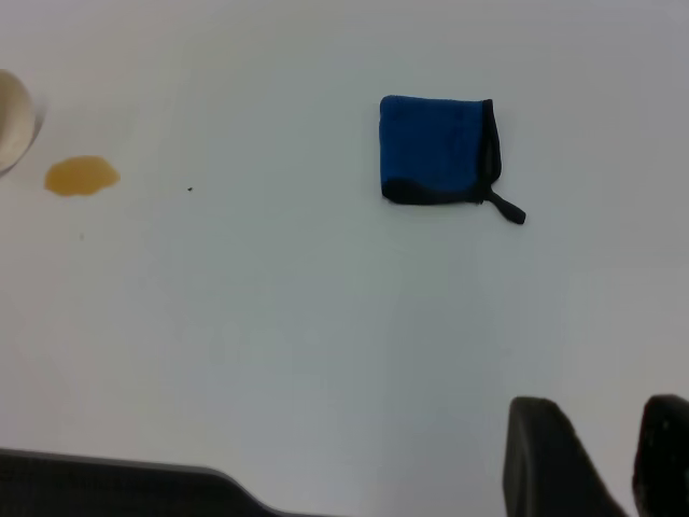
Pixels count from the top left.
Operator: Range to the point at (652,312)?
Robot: The point at (652,312) is at a depth of 53.0 cm.
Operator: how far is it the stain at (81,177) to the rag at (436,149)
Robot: The 3D distance between the stain at (81,177) and the rag at (436,149) comes to 32.2 cm.
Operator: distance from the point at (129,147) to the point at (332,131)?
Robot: From the point at (129,147) to the point at (332,131) it is 19.0 cm.
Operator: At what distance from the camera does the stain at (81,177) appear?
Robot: The stain at (81,177) lies at roughly 59.5 cm from the camera.
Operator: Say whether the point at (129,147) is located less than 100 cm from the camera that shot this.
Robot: yep
